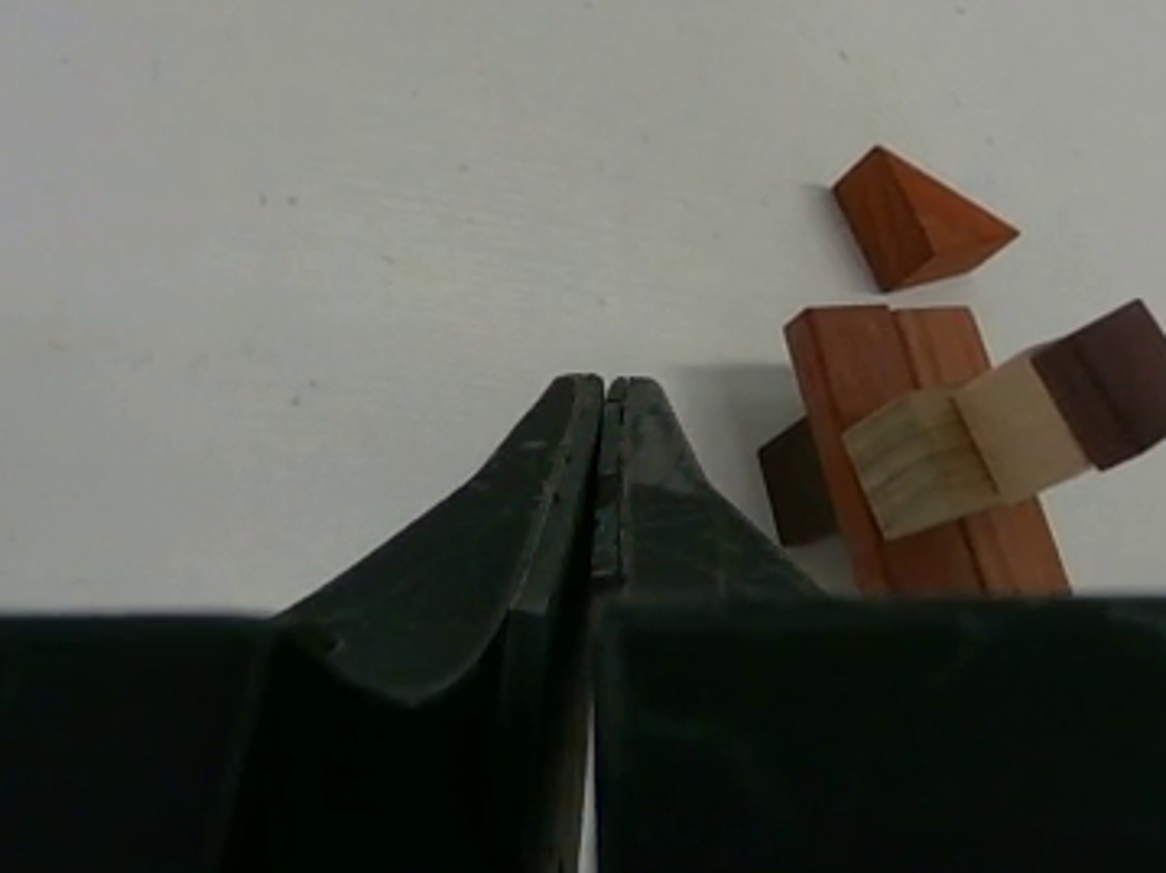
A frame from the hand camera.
<question>Out of the pale tan block near x=914, y=455 and the reddish-brown block near x=920, y=232, which is bigger in real life?</question>
<answer>the reddish-brown block</answer>
<question>Express, in the camera's frame, the shift needed to bring the pale tan block near x=914, y=455 to the location of the reddish-brown block near x=920, y=232: left/right, up/down, forward/back. Measure in centimetres.</question>
<answer>2.2cm to the right / 5.6cm up / 9.5cm forward</answer>
